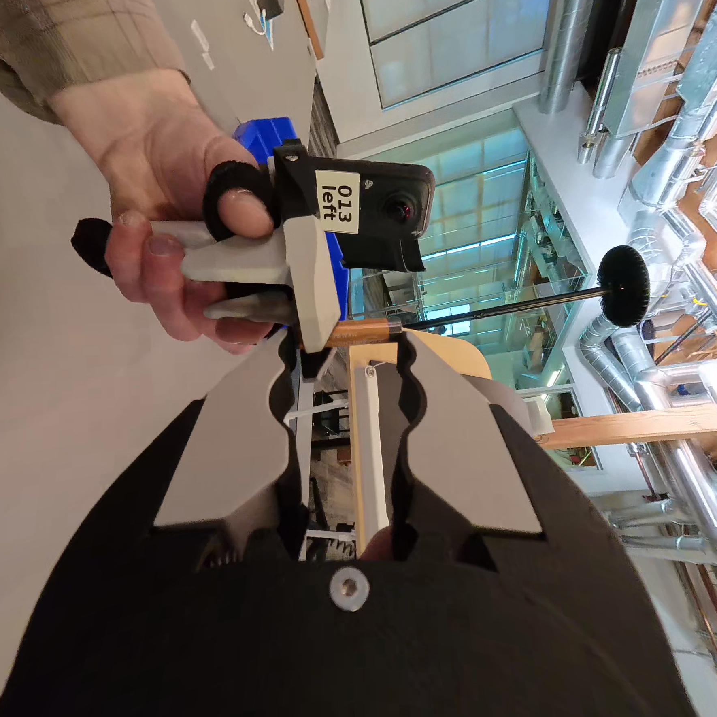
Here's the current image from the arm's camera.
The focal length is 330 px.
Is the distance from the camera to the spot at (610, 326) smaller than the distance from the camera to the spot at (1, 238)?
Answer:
No.
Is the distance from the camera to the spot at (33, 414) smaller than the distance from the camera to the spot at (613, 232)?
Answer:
Yes.
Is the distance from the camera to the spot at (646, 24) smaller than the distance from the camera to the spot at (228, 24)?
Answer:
No.
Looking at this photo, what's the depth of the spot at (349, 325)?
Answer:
Approximately 128mm.
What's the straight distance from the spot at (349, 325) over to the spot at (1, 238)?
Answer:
Approximately 245mm.
